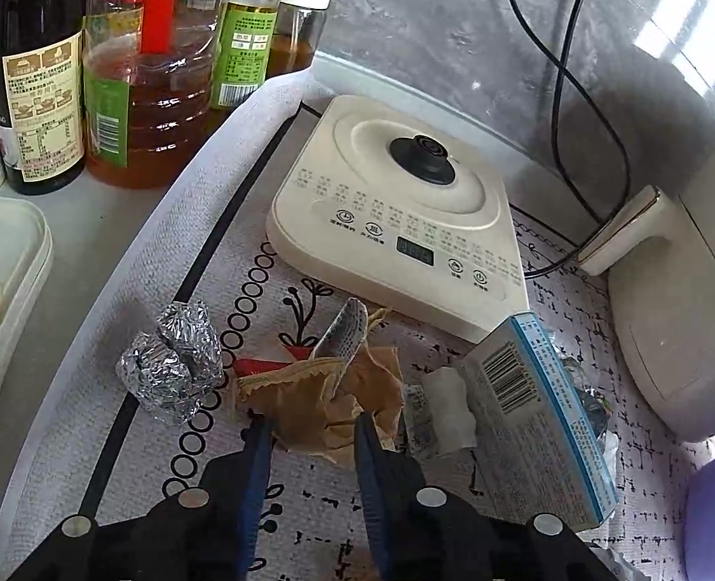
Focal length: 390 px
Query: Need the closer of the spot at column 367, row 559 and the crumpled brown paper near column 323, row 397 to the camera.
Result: The crumpled brown paper near column 323, row 397 is nearer.
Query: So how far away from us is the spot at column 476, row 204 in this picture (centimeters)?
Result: Estimated at 28.8 cm.
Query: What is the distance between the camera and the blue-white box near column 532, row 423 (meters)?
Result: About 0.153 m.
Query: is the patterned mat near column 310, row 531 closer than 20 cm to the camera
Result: Yes
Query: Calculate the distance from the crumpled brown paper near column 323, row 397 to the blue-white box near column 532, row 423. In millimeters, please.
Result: Best guess: 101 mm.
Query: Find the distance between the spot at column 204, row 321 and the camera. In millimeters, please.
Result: The depth is 137 mm.
